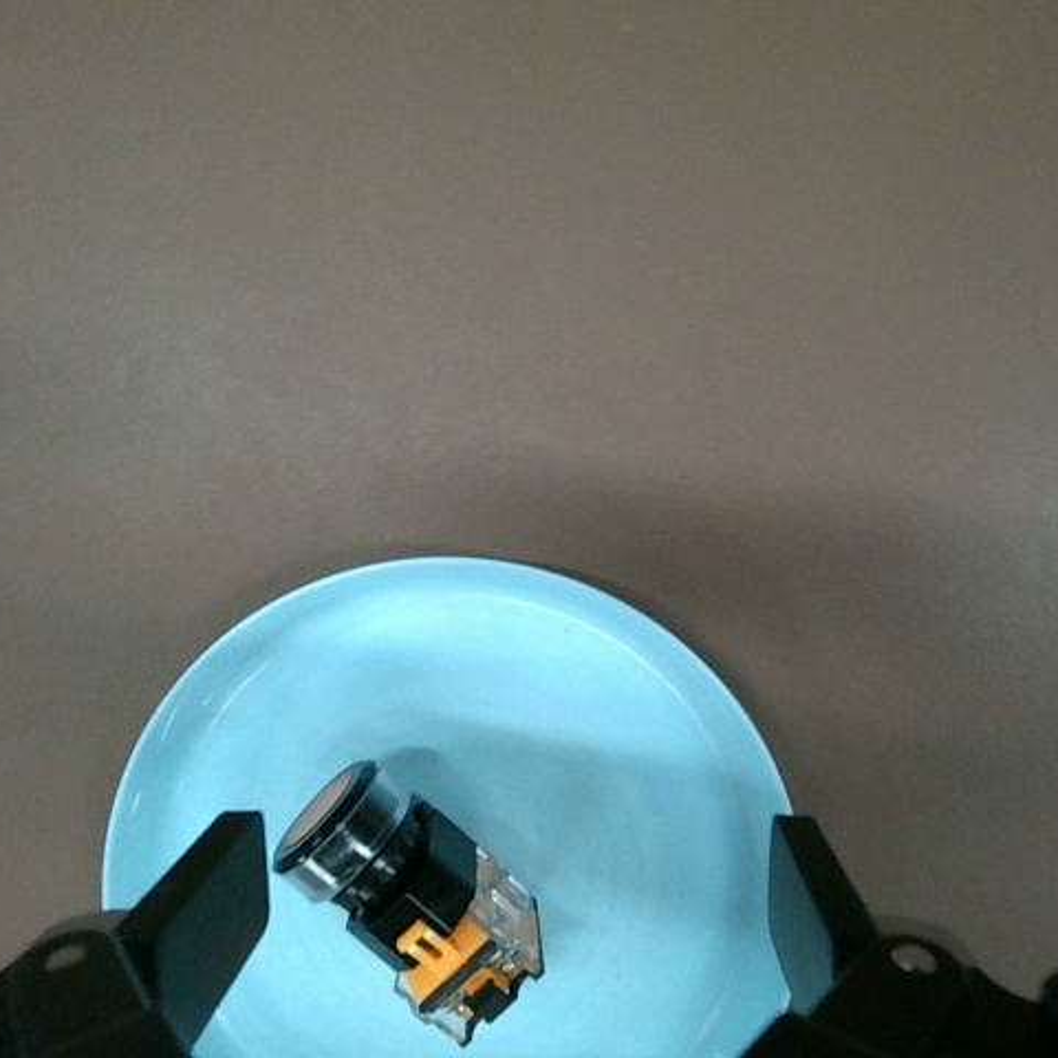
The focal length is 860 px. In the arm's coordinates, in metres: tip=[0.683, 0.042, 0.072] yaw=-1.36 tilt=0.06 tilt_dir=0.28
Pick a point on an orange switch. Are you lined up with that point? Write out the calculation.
Orange switch: at (408, 900)
Where the gripper would land: (535, 756)
Offset right in the image ≈ -0.030 m
Offset up in the image ≈ -0.026 m
Image right, in the arm's axes = (cos(yaw), sin(yaw)) = (cos(-1.36), sin(-1.36)) = (0.209, -0.978)
Image up, in the arm's axes = (-sin(yaw), cos(yaw)) = (0.978, 0.209)
Move = offset right × image right + offset up × image up = -0.030 × (0.209, -0.978) + (-0.026) × (0.978, 0.209) = (-0.032, 0.024) m
Goal = tip + move = (0.683, 0.042) + (-0.032, 0.024) = (0.651, 0.066) m
Length of the move = √((-0.032)² + 0.024²) = 0.040 m
Lined up (within 0.02 m)? 0.040 ≥ 0.02, so no
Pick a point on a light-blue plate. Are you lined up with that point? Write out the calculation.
Light-blue plate: at (565, 706)
Where the gripper would land: (535, 756)
Offset right in the image ≈ 0.008 m
Offset up in the image ≈ 0.015 m
Image right, in the arm's axes = (cos(yaw), sin(yaw)) = (cos(-1.36), sin(-1.36)) = (0.209, -0.978)
Image up, in the arm's axes = (-sin(yaw), cos(yaw)) = (0.978, 0.209)
Move = offset right × image right + offset up × image up = 0.008 × (0.209, -0.978) + 0.015 × (0.978, 0.209) = (0.016, -0.005) m
Goal = tip + move = (0.683, 0.042) + (0.016, -0.005) = (0.699, 0.037) m
Length of the move = √(0.016² + (-0.005)²) = 0.017 m
Lined up (within 0.02 m)? 0.017 < 0.02, so yes
